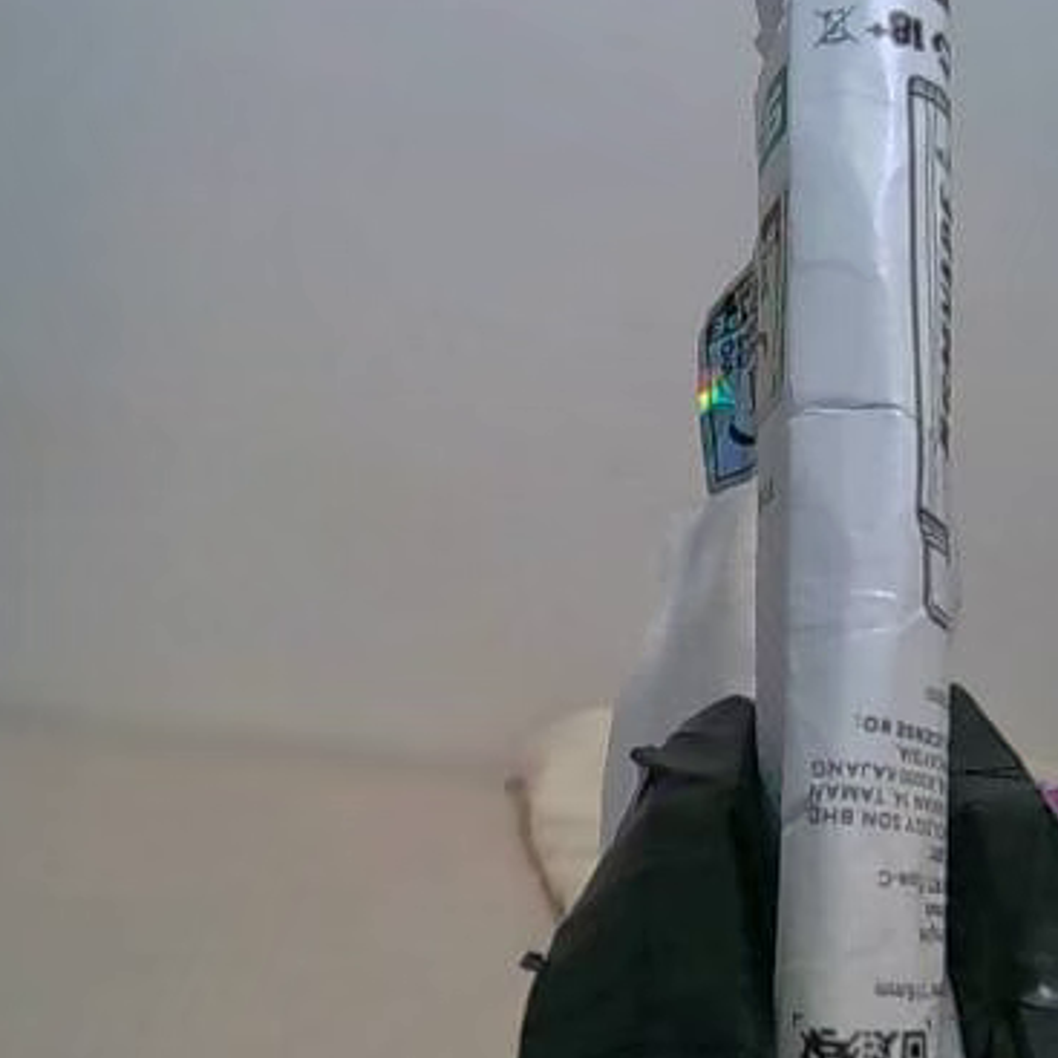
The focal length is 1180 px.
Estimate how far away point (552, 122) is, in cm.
81.5
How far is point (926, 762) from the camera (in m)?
0.08
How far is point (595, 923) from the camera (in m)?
0.07
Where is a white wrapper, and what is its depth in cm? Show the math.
Pixel: (851, 260)
Opposite edges: (759, 605), (952, 605)
Size in pixels = 952 - 759 = 193 px
True size ≈ 1.3 cm
Distance from the camera = focal length · true size / size in pixels = 1180 · 1.3 / 193 = 7.9 cm
